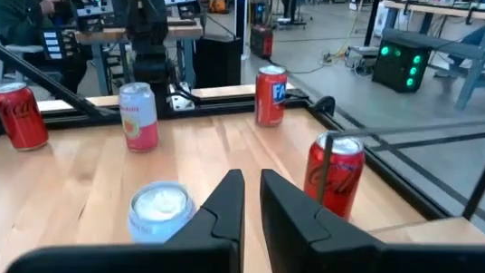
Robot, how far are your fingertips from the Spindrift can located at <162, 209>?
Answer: My estimate: 16.5 centimeters.
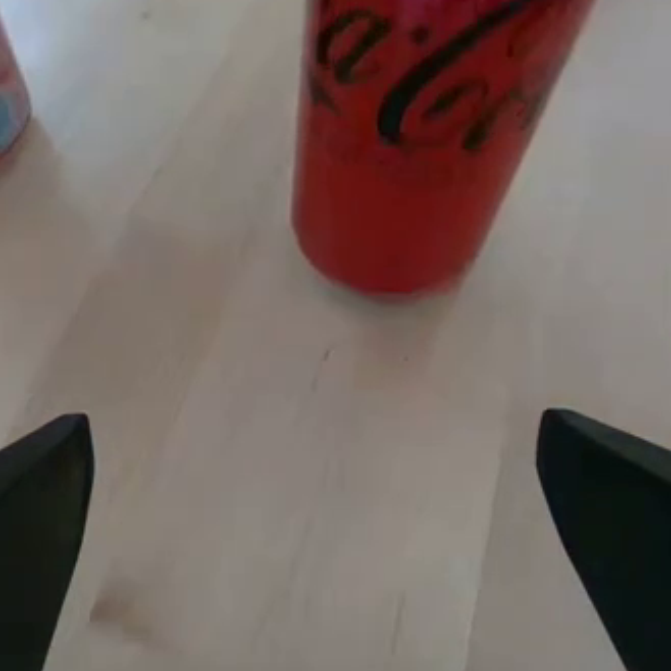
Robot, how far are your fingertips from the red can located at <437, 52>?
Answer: My estimate: 8.7 centimeters.
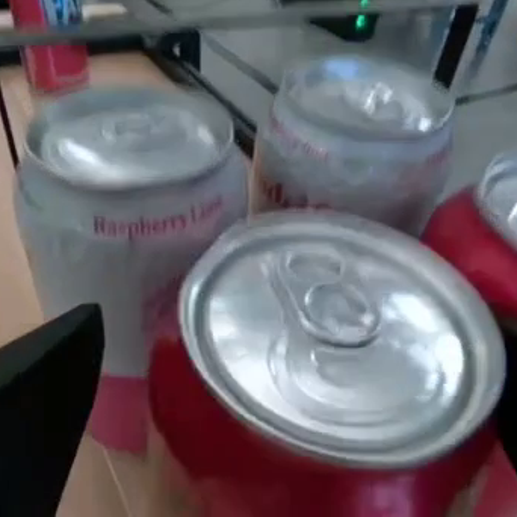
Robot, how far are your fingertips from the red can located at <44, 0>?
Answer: My estimate: 45.0 centimeters.
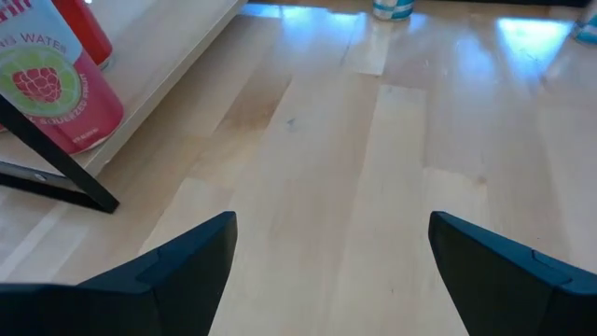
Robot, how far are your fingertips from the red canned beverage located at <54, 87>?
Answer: My estimate: 17.8 centimeters.
